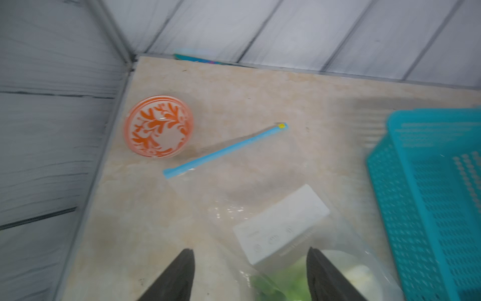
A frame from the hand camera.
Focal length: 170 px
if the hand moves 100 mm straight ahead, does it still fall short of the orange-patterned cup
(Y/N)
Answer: Y.
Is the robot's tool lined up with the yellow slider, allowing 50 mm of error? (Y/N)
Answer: N.
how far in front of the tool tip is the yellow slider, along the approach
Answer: The gripper's remaining advance to be level with the yellow slider is 296 mm.
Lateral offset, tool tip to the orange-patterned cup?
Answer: The side offset from the fingertips to the orange-patterned cup works out to 172 mm left.
